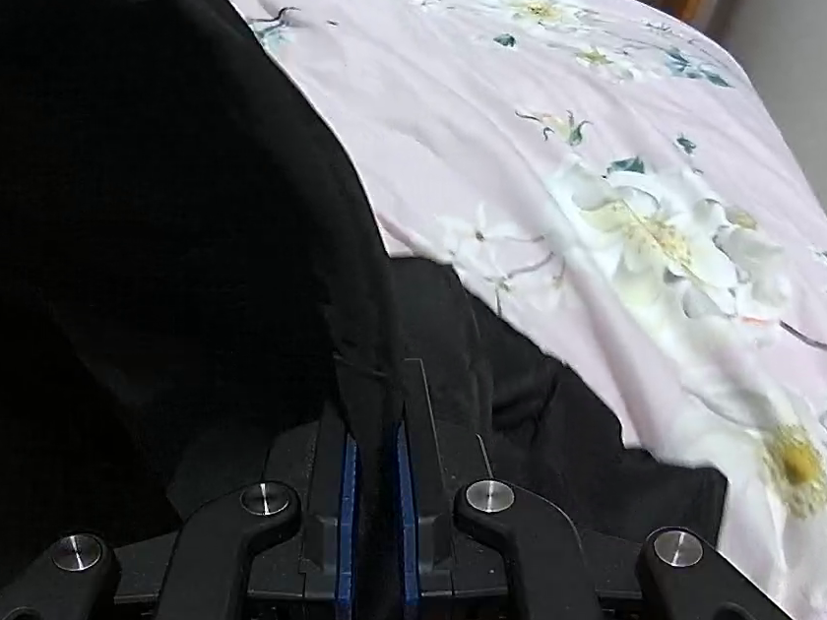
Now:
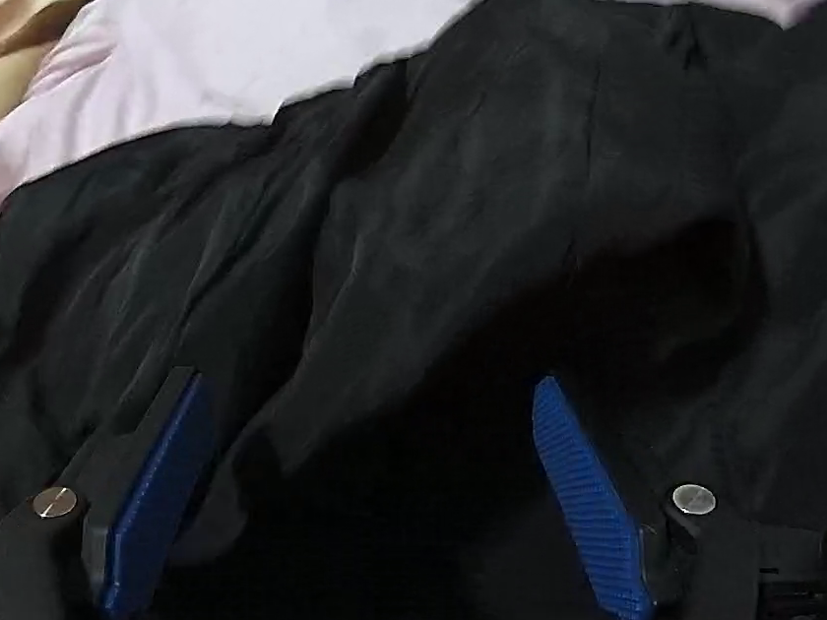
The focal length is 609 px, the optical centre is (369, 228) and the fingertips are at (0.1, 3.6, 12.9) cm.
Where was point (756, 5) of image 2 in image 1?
[611, 403]
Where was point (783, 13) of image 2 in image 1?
[626, 427]
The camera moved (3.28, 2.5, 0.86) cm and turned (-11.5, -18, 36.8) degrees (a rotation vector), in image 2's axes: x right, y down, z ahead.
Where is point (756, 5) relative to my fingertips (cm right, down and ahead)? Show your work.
Match in image 1: (611, 403)
Lens distortion: too large to triangulate
Depth by eye ≈ 23.9 cm
Right of the camera ≈ 19.0 cm
Down from the camera ≈ -10.9 cm
Offset = (right, down, depth) - fingertips = (19.0, -10.9, 23.9) - (0.1, 3.6, 12.9) = (18.9, -14.5, 11.0) cm
Between the fingers? no
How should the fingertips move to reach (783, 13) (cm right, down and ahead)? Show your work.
Match in image 1: (626, 427)
Lens distortion: too large to triangulate
Depth by eye ≈ 22.7 cm
Right of the camera ≈ 19.7 cm
Down from the camera ≈ -10.3 cm
Offset = (right, down, depth) - fingertips = (19.7, -10.3, 22.7) - (0.1, 3.6, 12.9) = (19.6, -13.9, 9.8) cm
Between the fingers? no
